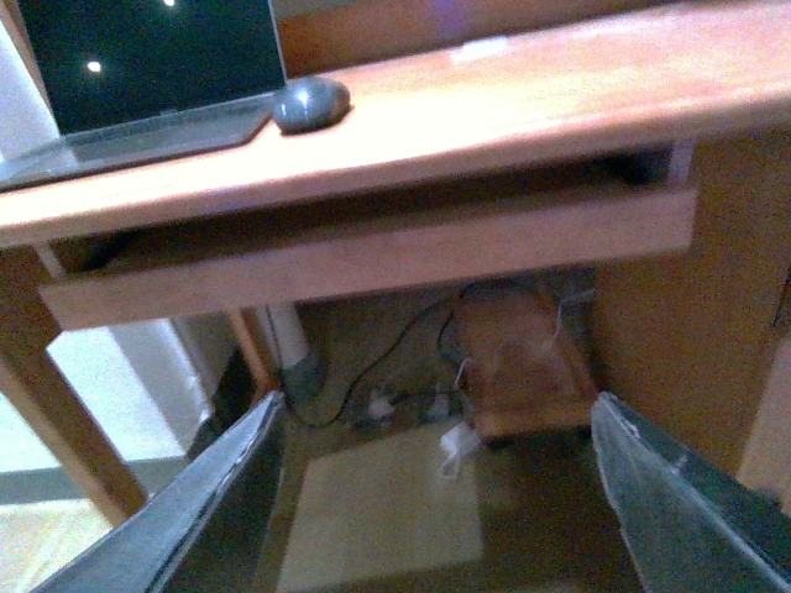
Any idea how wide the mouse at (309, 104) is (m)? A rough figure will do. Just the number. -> 0.07
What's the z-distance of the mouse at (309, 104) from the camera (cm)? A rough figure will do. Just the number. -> 42
